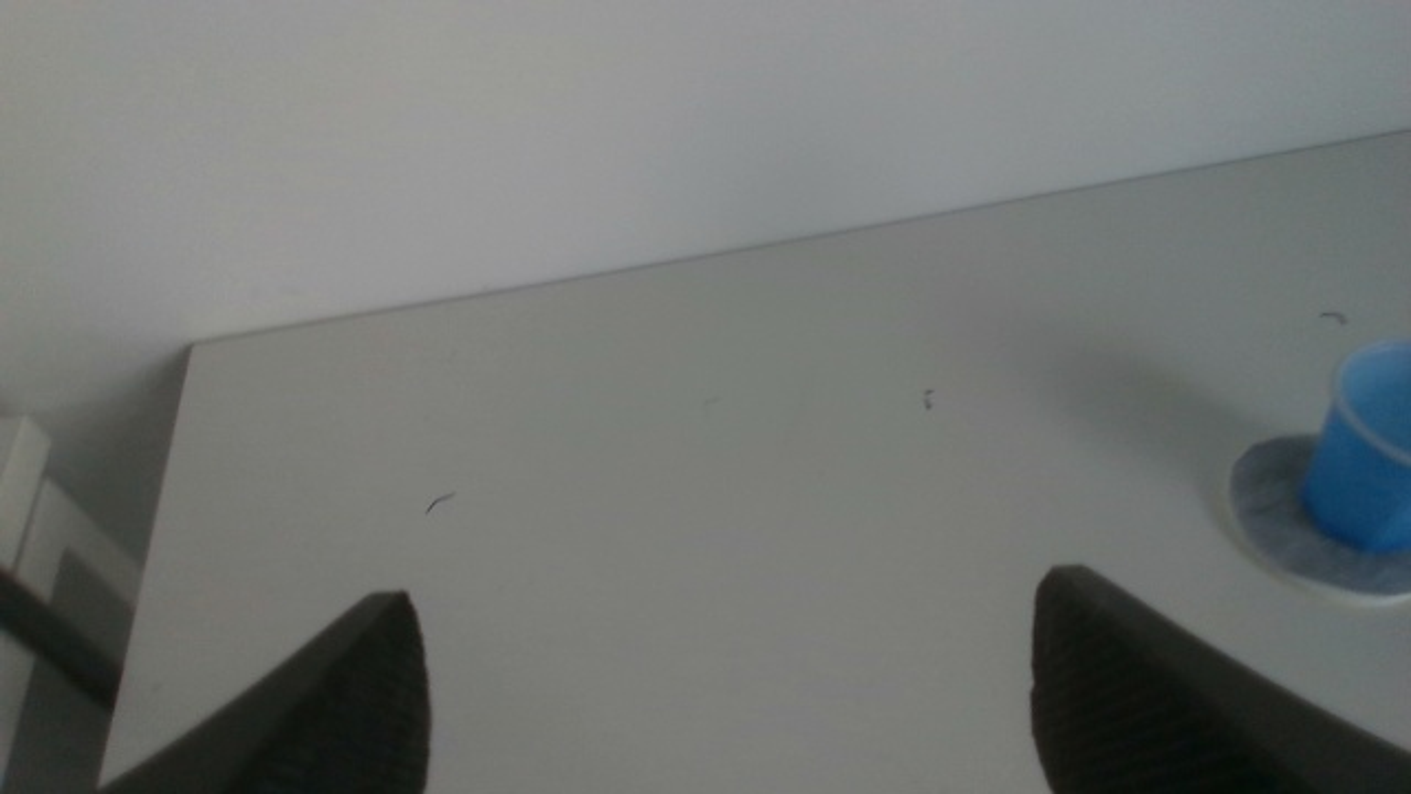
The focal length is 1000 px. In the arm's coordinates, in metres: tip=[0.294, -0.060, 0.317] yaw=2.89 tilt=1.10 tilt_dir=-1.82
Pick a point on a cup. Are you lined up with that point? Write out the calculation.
Cup: pixel (1374, 468)
Spot straight below the gripper: below the picture
Gap right in the picture ≈ 0.262 m
Gap up in the picture ≈ 0.188 m
Picture right, in the arm's axes = (cos(yaw), sin(yaw)) = (cos(2.89), sin(2.89)) = (-0.969, 0.249)
Picture up, in the arm's axes = (-sin(yaw), cos(yaw)) = (-0.249, -0.969)
Move = gap right × picture right + gap up × picture up = 0.262 × (-0.969, 0.249) + 0.188 × (-0.249, -0.969) = (-0.301, -0.117) m
New position = tip + move = (0.294, -0.060) + (-0.301, -0.117) = (-0.007, -0.177) m
Length of the move = √((-0.301)² + (-0.117)²) = 0.323 m
Lined up (within 0.02 m)? 0.323 ≥ 0.02, so no
